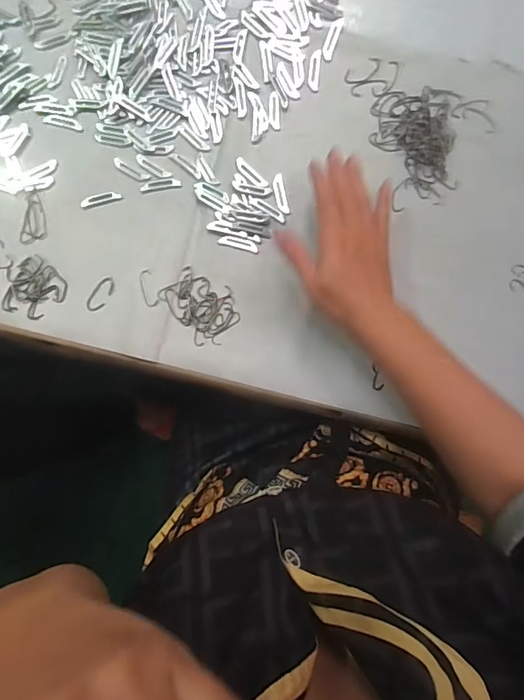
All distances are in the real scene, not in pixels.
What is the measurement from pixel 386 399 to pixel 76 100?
1.456 feet

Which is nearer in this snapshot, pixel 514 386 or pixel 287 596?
pixel 287 596

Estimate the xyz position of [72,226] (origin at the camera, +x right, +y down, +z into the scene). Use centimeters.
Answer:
(-19.7, -12.8, 46.6)

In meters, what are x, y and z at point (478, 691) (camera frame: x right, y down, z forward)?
(0.096, 0.151, 0.198)

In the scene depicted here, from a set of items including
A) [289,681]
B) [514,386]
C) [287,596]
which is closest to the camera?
[289,681]

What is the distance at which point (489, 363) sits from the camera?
1.459ft

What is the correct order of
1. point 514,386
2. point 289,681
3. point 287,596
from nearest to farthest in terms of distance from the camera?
point 289,681 < point 287,596 < point 514,386

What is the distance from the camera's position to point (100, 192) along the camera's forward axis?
464mm

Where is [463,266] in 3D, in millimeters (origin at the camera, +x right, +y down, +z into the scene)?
(204, -84, 453)

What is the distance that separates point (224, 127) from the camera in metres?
0.458

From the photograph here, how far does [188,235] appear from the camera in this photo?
45.9cm

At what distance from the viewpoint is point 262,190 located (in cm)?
45.8

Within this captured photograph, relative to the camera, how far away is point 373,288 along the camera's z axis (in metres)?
0.382

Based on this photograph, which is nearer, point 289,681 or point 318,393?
point 289,681

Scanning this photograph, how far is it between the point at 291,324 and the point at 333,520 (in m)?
0.204

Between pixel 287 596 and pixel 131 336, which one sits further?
pixel 131 336

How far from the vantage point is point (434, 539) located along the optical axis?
0.921 ft

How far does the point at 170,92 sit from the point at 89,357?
28.6 centimetres

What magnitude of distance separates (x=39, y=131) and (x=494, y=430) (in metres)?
0.519

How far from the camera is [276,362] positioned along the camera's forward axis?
454 mm

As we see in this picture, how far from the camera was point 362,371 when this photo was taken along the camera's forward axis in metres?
0.447

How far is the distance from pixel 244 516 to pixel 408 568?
0.408 feet

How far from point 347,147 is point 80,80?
28.7 centimetres
